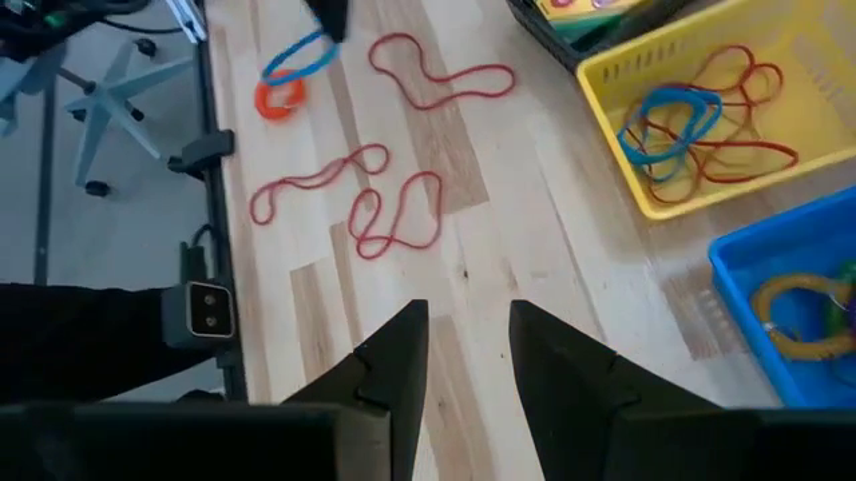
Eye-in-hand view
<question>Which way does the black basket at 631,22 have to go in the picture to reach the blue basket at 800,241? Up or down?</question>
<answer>down</answer>
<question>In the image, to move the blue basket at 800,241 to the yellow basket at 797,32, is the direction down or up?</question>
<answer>up</answer>
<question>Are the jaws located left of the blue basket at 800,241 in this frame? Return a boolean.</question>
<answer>true</answer>
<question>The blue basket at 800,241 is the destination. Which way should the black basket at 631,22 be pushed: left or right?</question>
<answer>right</answer>
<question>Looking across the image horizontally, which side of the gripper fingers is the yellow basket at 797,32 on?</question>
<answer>right</answer>
